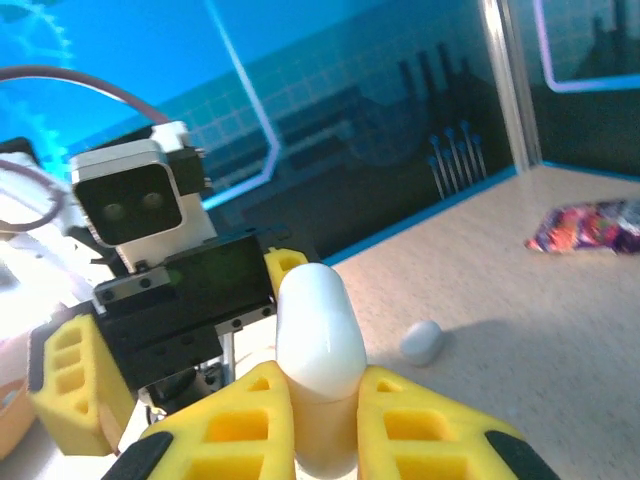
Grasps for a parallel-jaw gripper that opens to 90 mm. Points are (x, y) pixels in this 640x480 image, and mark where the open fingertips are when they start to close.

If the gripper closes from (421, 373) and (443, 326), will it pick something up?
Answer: Yes

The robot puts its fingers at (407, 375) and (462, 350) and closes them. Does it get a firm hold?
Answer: No

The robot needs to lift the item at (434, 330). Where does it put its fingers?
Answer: [[397, 360], [449, 335]]

